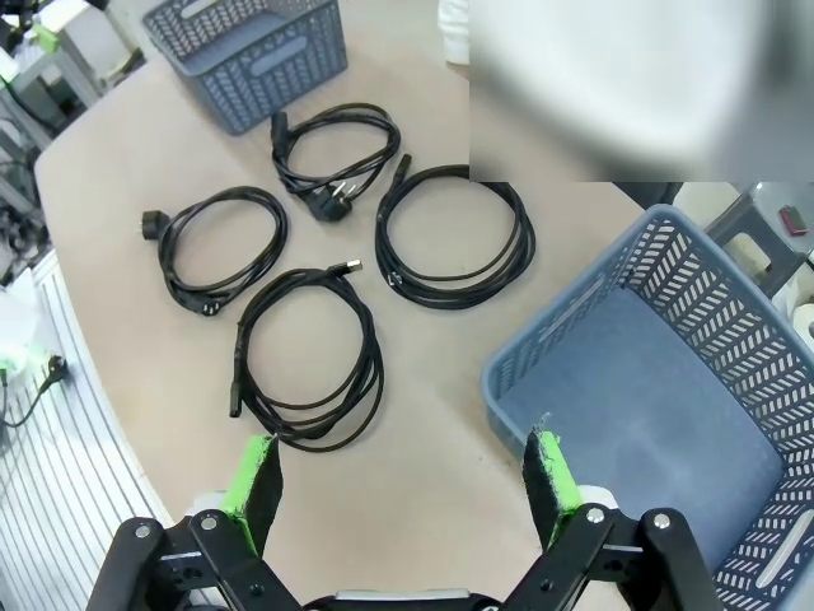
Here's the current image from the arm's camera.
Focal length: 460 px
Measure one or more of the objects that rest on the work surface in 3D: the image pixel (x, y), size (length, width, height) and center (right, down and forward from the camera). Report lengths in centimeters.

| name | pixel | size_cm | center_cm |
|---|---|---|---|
| coiled black cable | [368, 372] | [18.3, 14.9, 2.3] | [-9.7, 4.6, 43.3] |
| coiled black cable | [519, 250] | [16.8, 16.1, 1.7] | [4.9, -7.7, 47.2] |
| coiled black cable | [205, 301] | [17.6, 15.4, 3.3] | [-22.5, -8.0, 49.3] |
| coiled black cable | [330, 199] | [17.3, 16.1, 3.8] | [-7.6, -18.6, 51.9] |

